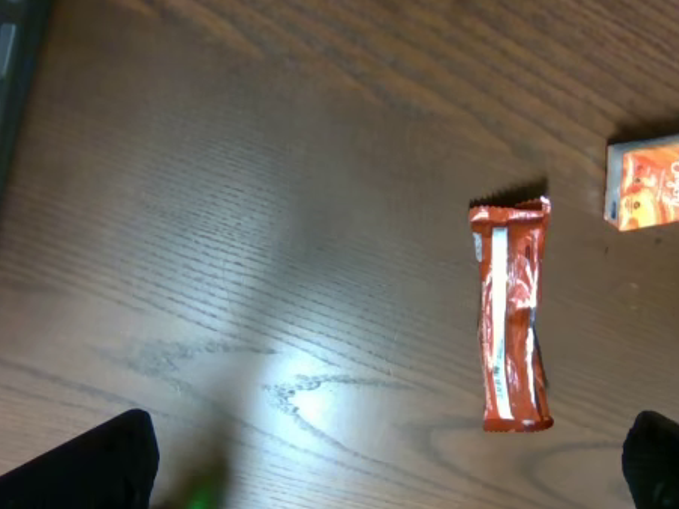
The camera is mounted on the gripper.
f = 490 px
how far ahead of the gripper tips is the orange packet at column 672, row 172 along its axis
222 millimetres.
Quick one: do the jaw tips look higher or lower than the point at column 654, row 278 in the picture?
Lower.
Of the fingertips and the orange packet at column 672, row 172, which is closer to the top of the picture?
The orange packet at column 672, row 172.
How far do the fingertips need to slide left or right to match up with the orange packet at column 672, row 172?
173 millimetres to the right.
